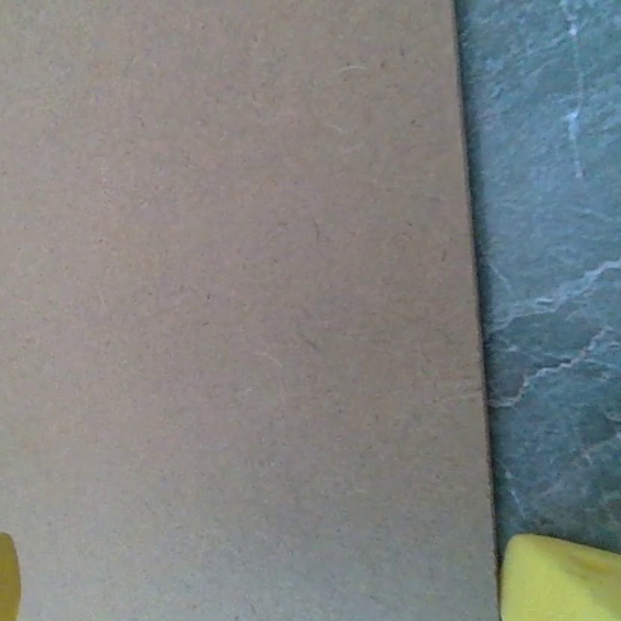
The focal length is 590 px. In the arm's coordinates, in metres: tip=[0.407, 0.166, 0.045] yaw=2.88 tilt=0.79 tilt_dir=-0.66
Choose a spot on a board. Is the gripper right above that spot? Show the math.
Board: at (223, 316)
Where the gripper would land: (343, 513)
Offset right in the image ≈ -0.029 m
Offset up in the image ≈ 0.035 m
Image right, in the arm's axes = (cos(yaw), sin(yaw)) = (cos(2.88), sin(2.88)) = (-0.966, 0.259)
Image up, in the arm's axes = (-sin(yaw), cos(yaw)) = (-0.259, -0.966)
Move = offset right * image right + offset up * image up = -0.029 * (-0.966, 0.259) + 0.035 * (-0.259, -0.966) = (0.019, -0.041) m
Goal = tip + move = (0.407, 0.166) + (0.019, -0.041) = (0.426, 0.125) m
Distance to move = sqrt(0.019^2 + (-0.041)^2) = 0.045 m
Lined up (within 0.02 m)? 0.045 >= 0.02, so no
